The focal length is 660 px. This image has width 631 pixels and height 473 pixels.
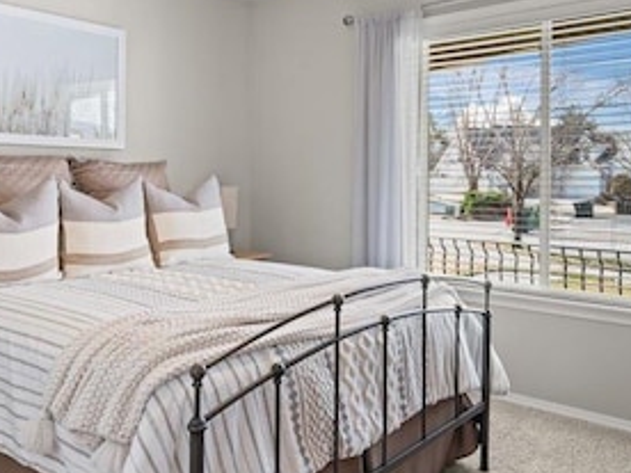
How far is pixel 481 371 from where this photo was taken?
2.98 metres

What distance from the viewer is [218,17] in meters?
4.73

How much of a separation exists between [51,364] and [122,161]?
2.39 meters

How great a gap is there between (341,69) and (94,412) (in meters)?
3.17

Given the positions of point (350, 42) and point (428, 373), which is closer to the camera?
point (428, 373)

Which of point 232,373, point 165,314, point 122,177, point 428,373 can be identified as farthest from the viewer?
point 122,177

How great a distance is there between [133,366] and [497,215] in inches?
107

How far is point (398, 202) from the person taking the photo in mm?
4125

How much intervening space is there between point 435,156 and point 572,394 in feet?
5.09

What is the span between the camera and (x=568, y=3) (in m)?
3.50

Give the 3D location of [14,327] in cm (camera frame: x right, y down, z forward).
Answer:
(-101, 30, 220)

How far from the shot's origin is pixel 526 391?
3.78 metres

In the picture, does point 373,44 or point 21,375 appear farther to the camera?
point 373,44

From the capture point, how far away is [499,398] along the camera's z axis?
386cm

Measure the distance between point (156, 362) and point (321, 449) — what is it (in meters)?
0.61

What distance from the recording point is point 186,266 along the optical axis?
11.4 feet

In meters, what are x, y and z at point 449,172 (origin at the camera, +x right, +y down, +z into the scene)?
(0.82, -0.41, 4.09)

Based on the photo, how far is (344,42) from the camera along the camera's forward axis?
438 centimetres

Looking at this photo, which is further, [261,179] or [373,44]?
[261,179]

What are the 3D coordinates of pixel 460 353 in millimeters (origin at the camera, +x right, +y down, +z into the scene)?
(601, 475, 2832)

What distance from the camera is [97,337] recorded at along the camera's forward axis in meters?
1.95

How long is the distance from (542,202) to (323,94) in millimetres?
1652

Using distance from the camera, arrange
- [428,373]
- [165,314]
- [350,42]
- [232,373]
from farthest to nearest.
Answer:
1. [350,42]
2. [428,373]
3. [165,314]
4. [232,373]
